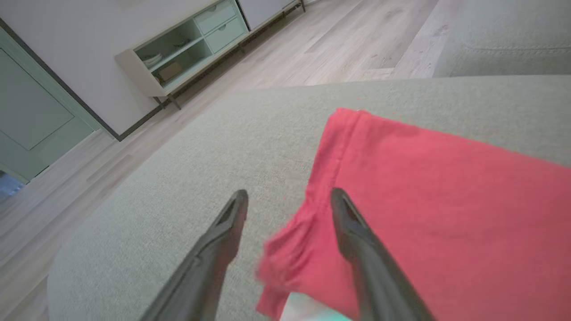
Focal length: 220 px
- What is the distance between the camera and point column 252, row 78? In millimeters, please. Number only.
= 1617
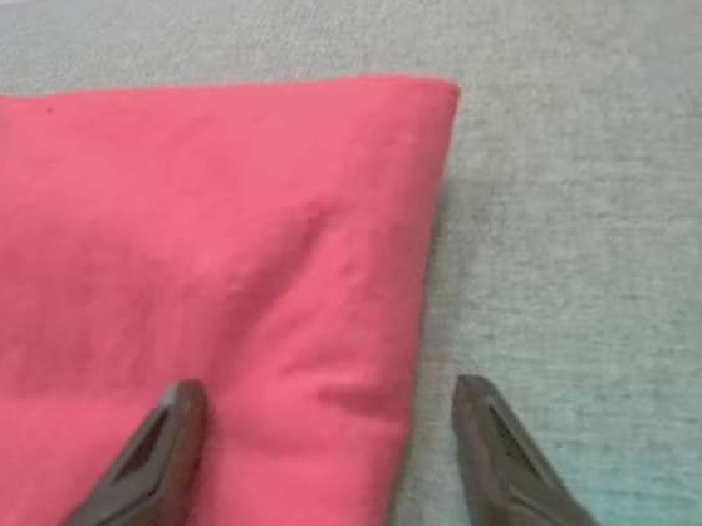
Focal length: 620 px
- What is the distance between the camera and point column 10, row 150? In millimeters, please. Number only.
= 123
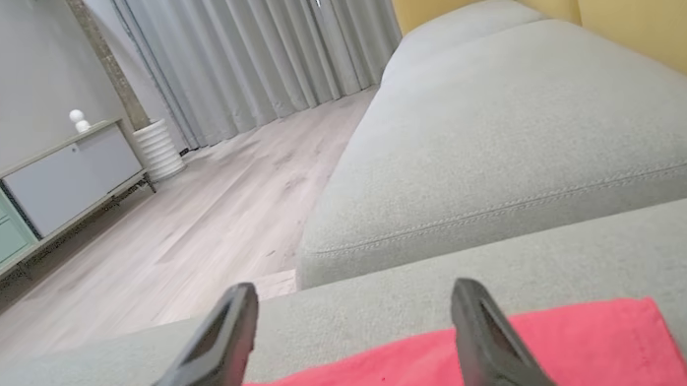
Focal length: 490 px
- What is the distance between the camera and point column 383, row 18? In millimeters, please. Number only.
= 3515
